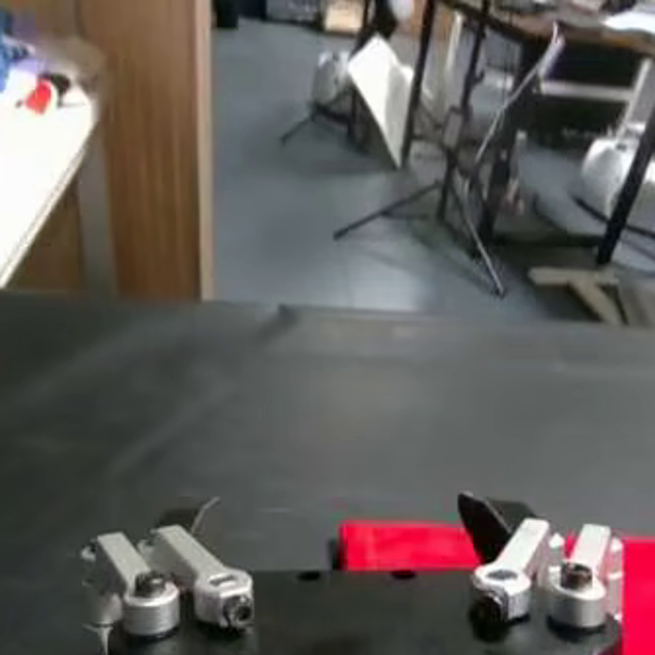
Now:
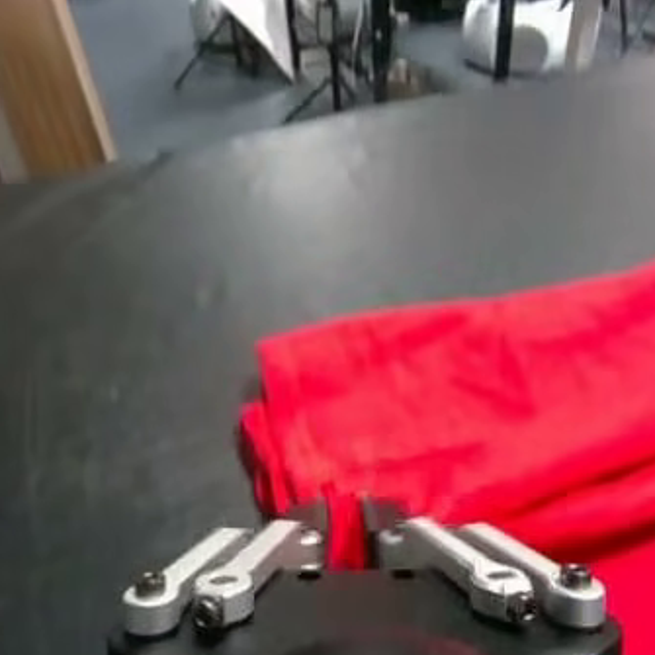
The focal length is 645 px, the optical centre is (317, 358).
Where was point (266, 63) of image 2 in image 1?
[376, 142]
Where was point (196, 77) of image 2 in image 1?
[304, 138]
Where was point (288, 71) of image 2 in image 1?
[396, 157]
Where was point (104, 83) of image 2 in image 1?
[213, 119]
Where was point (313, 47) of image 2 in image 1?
[427, 141]
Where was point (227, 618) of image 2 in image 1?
moved
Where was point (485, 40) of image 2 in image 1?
[605, 184]
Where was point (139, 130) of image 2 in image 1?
[234, 175]
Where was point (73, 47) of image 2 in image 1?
[203, 110]
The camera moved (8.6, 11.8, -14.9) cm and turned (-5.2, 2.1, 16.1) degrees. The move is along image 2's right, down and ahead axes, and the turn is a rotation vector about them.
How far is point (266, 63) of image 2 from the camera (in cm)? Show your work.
In image 1: (376, 142)
Lens distortion: small
Without the rotation = (376, 142) rotated by (5.2, -2.1, -16.1) degrees = (282, 71)
Disparity in x = 282 - 266 = 16 px
Pixels from centre = 282 - 317 = -35 px
Depth = (focal length * move right - pixels from centre * move ahead) / disparity = (645 * 8.6 - (-35) * (-14.9)) / 16 = (5547 - 521.5) / 16 = 5025.5 / 16 = 314.1 cm
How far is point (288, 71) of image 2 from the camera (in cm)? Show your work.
In image 1: (396, 157)
Lens distortion: small
Without the rotation = (396, 157) rotated by (5.2, -2.1, -16.1) degrees = (306, 81)
Disparity in x = 306 - 288 = 18 px
Pixels from centre = 306 - 317 = -11 px
Depth = (focal length * move right - pixels from centre * move ahead) / disparity = (645 * 8.6 - (-11) * (-14.9)) / 18 = (5547 - 163.9) / 18 = 5383.1 / 18 = 299.1 cm
